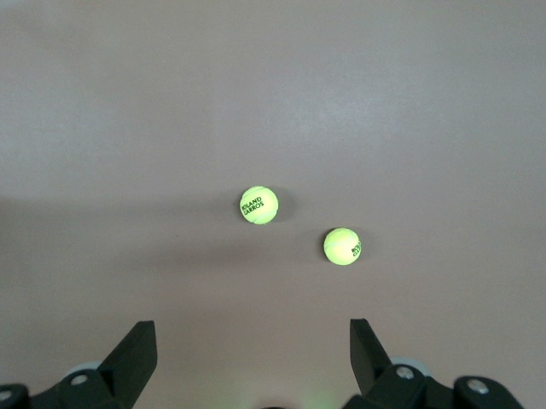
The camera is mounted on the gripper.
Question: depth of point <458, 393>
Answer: ~3.8 inches

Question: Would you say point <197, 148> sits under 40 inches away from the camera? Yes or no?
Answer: Yes

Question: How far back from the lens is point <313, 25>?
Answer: ~22.7 inches

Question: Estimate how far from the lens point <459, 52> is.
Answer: ~22.7 inches

